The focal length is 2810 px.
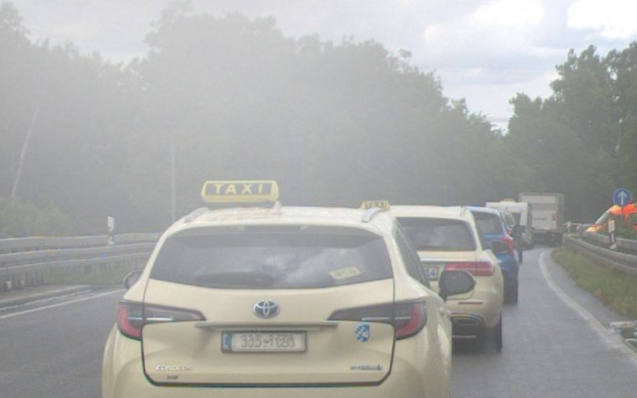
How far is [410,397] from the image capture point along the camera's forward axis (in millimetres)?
13476

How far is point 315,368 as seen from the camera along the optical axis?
532 inches

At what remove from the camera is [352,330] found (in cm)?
1347

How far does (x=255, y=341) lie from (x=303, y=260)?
533 millimetres

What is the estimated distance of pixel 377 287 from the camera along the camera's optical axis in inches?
538

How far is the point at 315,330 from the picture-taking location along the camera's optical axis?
13496mm

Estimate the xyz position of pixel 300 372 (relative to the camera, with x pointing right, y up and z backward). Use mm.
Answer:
(-85, -827, -13503)

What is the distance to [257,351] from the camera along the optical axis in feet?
44.4

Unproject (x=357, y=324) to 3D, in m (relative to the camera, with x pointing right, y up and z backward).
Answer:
(0.19, -0.60, -13.55)

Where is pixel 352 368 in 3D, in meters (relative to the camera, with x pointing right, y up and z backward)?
(0.17, -0.81, -13.50)

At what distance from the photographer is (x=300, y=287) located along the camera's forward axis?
1354 centimetres

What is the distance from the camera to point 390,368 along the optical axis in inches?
531

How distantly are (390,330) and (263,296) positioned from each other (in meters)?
0.63

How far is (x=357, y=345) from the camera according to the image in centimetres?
1349

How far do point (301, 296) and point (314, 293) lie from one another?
67 mm
